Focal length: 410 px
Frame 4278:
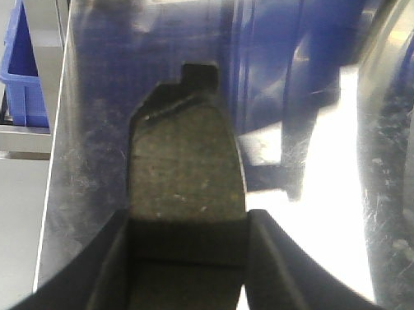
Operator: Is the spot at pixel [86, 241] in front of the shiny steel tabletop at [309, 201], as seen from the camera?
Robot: yes
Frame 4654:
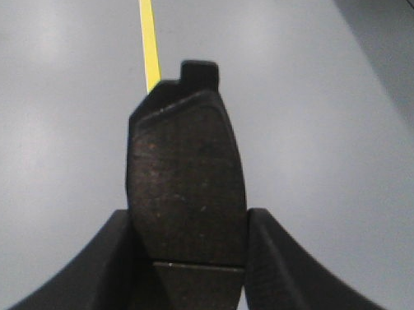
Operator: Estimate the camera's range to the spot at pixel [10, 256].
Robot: 107 centimeters
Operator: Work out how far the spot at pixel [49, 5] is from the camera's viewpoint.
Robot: 172 centimeters
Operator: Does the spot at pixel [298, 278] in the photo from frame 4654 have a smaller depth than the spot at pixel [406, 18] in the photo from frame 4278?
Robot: yes
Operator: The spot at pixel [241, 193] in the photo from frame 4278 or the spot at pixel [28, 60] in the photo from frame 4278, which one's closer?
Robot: the spot at pixel [241, 193] in the photo from frame 4278
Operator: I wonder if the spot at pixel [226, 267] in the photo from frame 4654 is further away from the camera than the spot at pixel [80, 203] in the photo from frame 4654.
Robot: no
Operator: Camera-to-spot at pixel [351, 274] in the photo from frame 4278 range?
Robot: 34 centimeters
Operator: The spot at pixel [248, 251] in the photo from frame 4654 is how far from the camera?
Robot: 11 centimeters
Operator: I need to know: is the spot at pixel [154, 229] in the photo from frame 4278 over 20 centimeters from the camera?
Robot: no
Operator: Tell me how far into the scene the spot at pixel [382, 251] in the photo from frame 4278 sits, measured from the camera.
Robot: 35 centimeters
